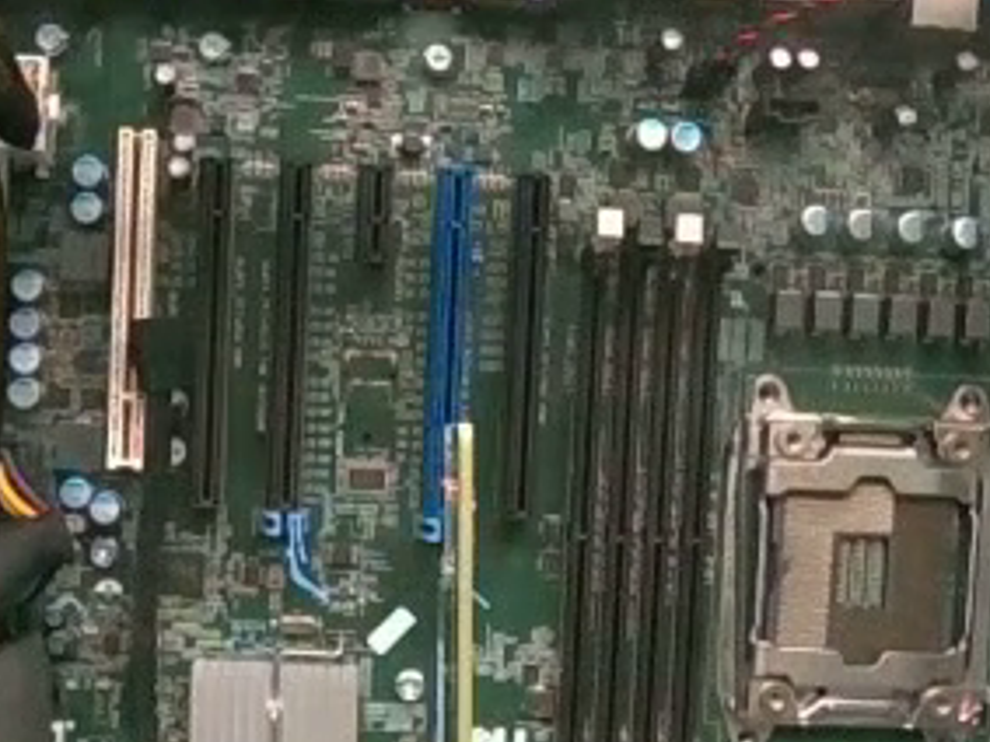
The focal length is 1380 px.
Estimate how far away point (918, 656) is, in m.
0.372
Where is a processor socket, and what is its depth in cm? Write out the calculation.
Location: (862, 523)
Edges: (852, 727), (867, 420)
Size in pixels = √((867 - 852)² + (727 - 420)²) = 307 px
Physical size ≈ 8.3 cm
Distance from the camera = focal length · physical size / size in pixels = 1380 · 8.3 / 307 = 37.3 cm
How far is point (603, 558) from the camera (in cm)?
36.9
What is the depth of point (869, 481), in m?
0.369
